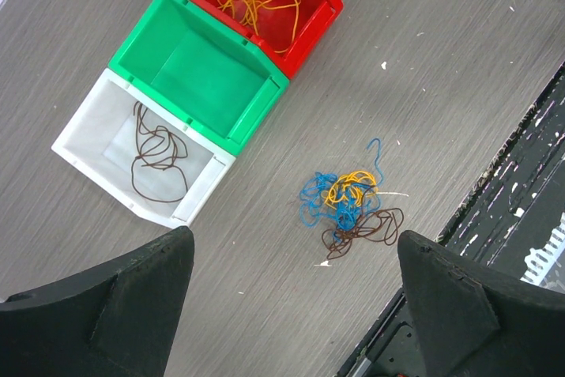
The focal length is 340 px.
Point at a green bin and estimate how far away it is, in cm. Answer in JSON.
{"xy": [187, 61], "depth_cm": 47.8}
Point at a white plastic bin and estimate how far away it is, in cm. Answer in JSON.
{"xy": [94, 144], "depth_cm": 45.5}
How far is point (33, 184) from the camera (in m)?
0.49
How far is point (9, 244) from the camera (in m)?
0.49
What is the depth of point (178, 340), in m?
0.47
